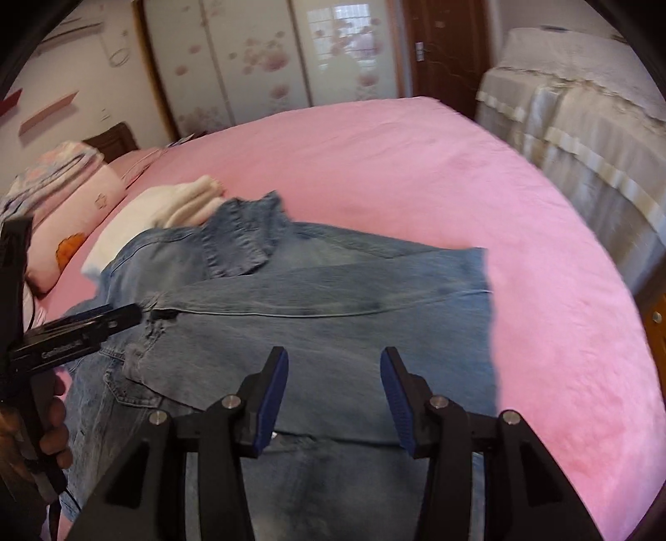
Depth estimate for the surface at (229, 337), please. Use mm.
251
Depth estimate for the surface at (394, 216), please. Use mm.
343
Depth estimate for the surface at (268, 501), please. Use mm.
142
Depth estimate for the surface at (200, 442), please. Use mm.
56
Depth estimate for the surface at (232, 92), please. Use mm.
1542
Depth estimate for the surface at (380, 418), please. Use mm.
177
